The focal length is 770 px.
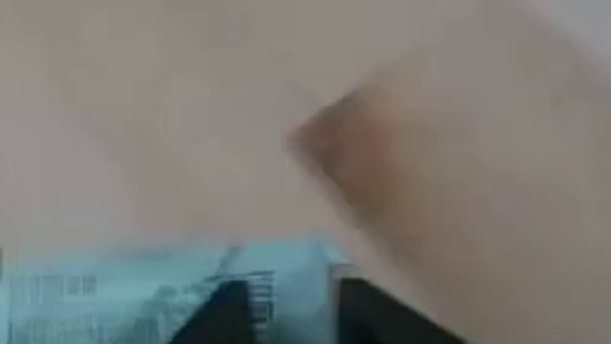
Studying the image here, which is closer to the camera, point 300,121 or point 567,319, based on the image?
point 567,319

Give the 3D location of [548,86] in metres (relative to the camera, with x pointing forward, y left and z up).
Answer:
(0.115, -0.035, 0.012)

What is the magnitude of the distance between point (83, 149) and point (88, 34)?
25 millimetres

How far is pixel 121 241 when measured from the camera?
0.114m

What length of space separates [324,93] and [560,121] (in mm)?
34

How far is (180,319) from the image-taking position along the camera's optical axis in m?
0.095

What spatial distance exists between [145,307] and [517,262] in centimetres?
4.9

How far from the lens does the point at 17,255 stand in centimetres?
11.5

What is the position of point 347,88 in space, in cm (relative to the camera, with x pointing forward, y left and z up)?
(12.0, -0.6, 1.3)

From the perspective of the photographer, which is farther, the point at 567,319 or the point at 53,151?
the point at 53,151

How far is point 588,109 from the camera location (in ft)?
0.367

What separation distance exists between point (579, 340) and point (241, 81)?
0.062 m

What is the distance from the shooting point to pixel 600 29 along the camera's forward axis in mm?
118

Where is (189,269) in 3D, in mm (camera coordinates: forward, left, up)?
(97, 15, -13)

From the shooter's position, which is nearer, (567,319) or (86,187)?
(567,319)

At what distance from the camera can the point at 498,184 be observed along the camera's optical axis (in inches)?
4.28

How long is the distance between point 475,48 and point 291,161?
0.108ft

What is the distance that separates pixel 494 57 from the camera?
0.119 m

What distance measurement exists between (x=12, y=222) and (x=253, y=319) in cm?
4.8

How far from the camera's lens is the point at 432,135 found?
0.114m

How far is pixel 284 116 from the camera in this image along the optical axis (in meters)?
0.120
